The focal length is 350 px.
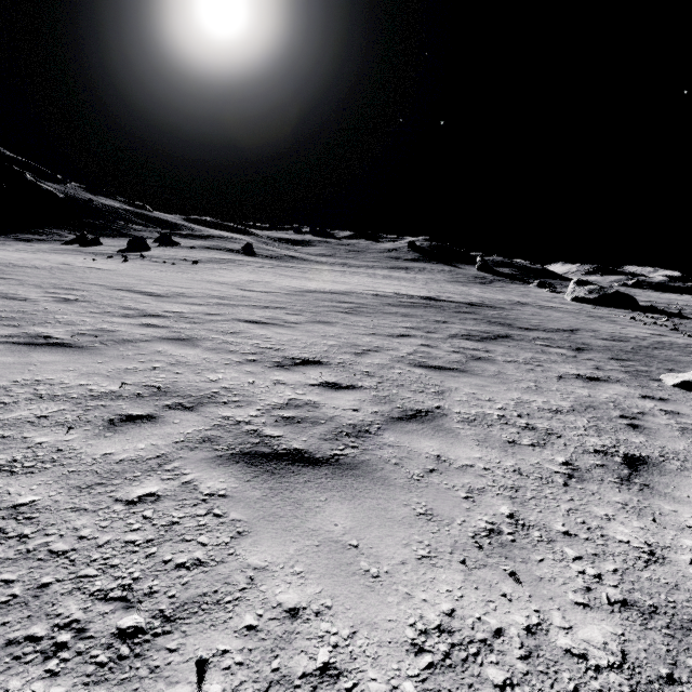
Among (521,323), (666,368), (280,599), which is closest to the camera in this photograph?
(280,599)

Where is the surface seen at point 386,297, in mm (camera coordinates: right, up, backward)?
(2087, 2477, -17812)

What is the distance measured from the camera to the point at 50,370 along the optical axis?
3773 millimetres

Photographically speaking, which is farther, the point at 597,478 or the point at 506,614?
the point at 597,478

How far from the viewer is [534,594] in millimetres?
1762

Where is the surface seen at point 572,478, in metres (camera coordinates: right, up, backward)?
(1.97, -1.15, -3.02)

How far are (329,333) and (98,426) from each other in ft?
18.1

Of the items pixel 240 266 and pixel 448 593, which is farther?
pixel 240 266

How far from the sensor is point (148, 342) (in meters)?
5.39

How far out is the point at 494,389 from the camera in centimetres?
534

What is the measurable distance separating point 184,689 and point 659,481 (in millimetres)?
3962

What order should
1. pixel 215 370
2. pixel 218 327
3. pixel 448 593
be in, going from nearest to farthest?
pixel 448 593 < pixel 215 370 < pixel 218 327

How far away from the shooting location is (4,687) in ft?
3.67

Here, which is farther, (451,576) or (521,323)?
(521,323)

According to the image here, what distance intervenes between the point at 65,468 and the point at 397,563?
2137 millimetres

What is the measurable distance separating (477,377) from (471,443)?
2706 mm

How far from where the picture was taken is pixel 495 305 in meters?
20.7

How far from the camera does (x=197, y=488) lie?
2.21 metres

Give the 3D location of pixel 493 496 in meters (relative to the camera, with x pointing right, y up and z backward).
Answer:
(1.10, -1.12, -2.57)

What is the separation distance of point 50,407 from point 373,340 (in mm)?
5883

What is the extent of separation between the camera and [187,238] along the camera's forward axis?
171 ft

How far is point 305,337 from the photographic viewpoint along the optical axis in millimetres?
7188

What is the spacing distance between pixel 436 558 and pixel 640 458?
3.07 m
